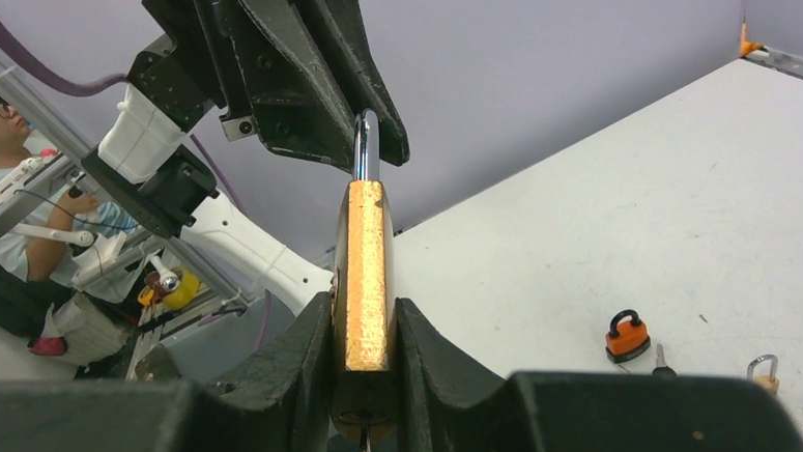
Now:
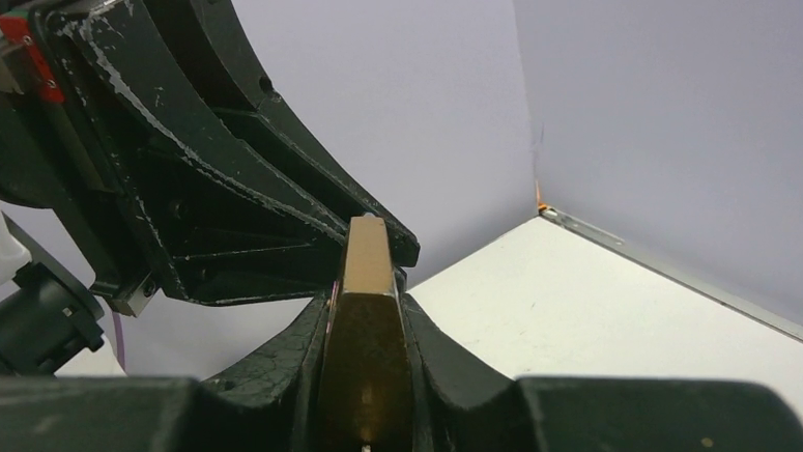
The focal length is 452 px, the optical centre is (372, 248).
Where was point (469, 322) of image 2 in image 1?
[630, 185]
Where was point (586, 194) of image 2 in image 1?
out of view
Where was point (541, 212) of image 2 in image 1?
[745, 53]
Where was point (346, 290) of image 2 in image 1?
moved
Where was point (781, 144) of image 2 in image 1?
out of view
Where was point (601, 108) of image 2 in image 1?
out of view
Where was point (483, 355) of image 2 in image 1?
[643, 219]
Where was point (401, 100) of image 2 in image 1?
out of view
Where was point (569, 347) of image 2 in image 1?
[759, 212]
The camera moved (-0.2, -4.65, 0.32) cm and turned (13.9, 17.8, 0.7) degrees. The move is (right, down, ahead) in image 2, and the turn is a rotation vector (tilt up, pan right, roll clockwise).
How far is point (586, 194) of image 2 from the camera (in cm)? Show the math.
Match in image 1: out of view, so can't triangulate
Depth ≈ 85.1 cm
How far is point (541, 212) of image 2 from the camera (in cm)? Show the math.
Match in image 1: (745, 53)
Lens distortion: small
Corrected for the turn = (745, 53) rotated by (-13.9, -17.8, -0.7) degrees = (536, 191)
Shift in y = 191 − 212 = -21 px
Pixels from centre = 191 − 248 = -57 px
Depth = (focal length × move down − pixels from centre × move ahead) / shift = (452 × (-4.65) − (-57) × 0.32) / (-21) = (-2101.8 − (-18.24)) / (-21) = -2083.56 / (-21) = 99.2 cm
